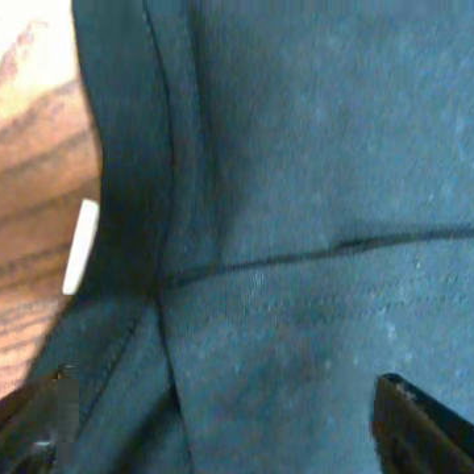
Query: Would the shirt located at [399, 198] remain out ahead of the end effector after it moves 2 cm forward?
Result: yes
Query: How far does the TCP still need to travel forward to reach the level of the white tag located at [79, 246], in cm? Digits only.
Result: 3.5
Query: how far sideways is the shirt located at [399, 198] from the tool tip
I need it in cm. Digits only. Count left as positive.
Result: -5.2
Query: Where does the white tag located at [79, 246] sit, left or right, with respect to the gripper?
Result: left
